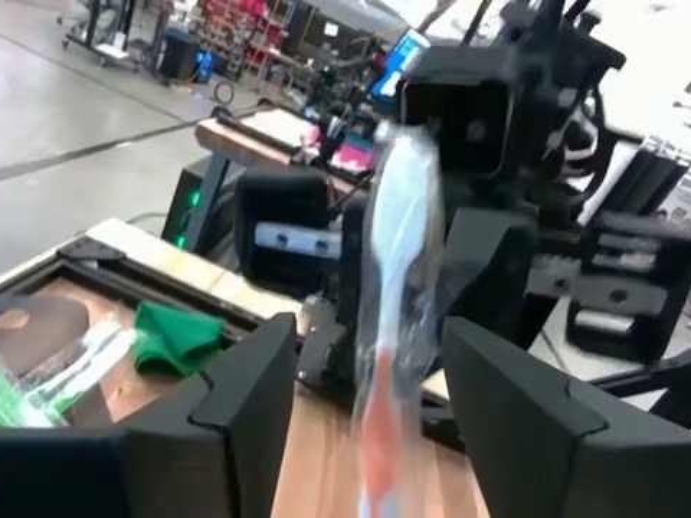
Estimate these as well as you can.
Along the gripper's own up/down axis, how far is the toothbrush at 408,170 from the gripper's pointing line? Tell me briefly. Roughly 38 millimeters up.
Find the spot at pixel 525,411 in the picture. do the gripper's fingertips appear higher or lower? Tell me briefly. In the picture, the gripper's fingertips appear higher than the spot at pixel 525,411.
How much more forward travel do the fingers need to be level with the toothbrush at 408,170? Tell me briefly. 17 millimeters in the pointing direction.
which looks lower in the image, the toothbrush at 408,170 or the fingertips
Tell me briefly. In the image, the fingertips appear lower than the toothbrush at 408,170.
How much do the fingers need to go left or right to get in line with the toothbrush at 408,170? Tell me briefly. Approximately 9 millimeters to the right.
